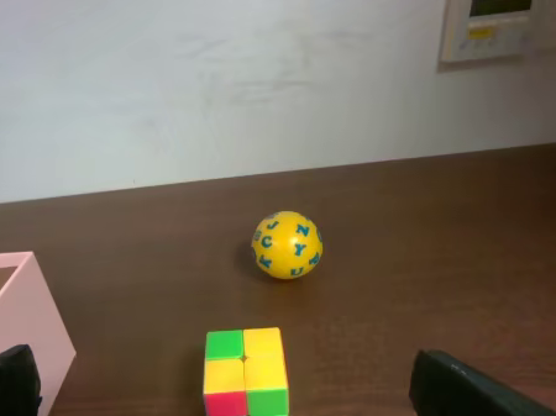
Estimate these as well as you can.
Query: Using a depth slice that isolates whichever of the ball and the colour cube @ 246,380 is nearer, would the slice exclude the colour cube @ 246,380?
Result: No.
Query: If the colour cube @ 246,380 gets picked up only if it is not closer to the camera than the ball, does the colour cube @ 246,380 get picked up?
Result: No.
